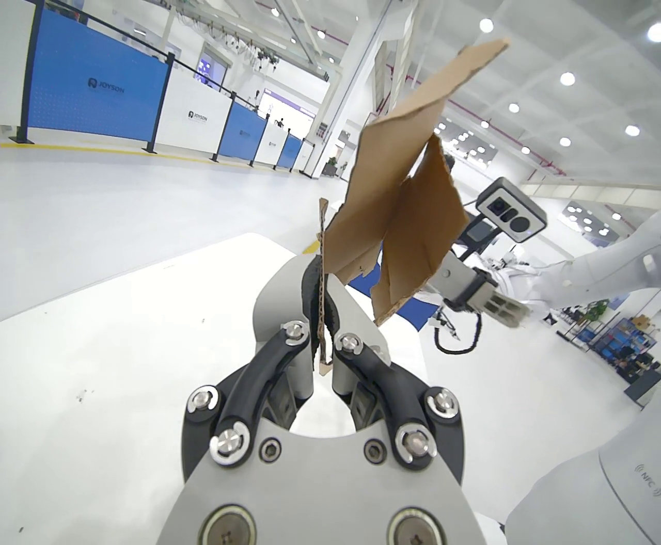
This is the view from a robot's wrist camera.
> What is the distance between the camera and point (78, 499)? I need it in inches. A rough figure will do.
Somewhere near 7 in.
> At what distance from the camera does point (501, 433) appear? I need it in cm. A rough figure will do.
About 185 cm.
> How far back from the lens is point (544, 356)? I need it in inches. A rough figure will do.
Estimated at 150 in.
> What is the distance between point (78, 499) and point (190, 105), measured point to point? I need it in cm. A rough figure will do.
416 cm or so.
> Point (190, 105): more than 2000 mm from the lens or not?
Yep
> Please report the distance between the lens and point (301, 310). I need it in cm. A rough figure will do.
10 cm.
